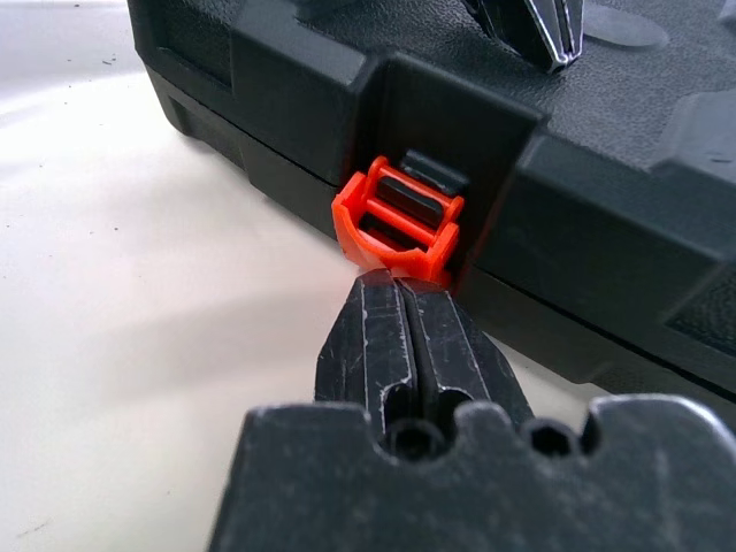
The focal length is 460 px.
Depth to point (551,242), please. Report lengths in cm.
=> Point (551,242) sits about 9 cm away.
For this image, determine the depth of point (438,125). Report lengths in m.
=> It's about 0.10 m away.
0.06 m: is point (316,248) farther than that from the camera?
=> yep
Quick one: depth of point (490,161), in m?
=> 0.10 m or so.
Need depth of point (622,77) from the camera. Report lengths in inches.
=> It's about 4 in away.
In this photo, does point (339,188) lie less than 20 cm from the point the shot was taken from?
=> yep
